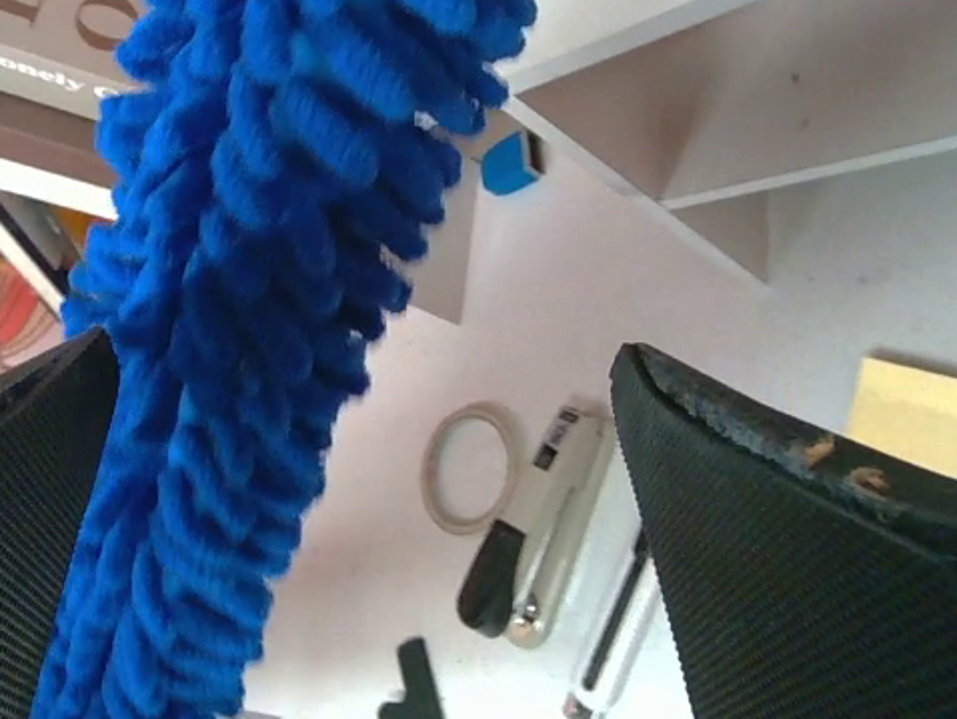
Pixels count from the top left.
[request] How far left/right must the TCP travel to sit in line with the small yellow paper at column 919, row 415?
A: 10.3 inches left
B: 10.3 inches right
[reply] B
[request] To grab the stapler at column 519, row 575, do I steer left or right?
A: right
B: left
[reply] A
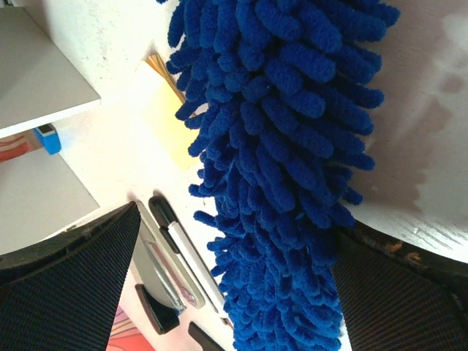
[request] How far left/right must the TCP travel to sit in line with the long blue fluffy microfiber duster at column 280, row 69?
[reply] 0.7 inches right.
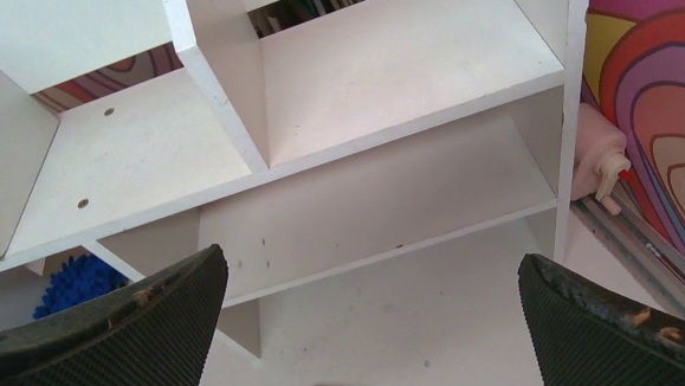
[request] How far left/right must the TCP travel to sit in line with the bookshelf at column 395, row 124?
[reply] 0.4 inches right.
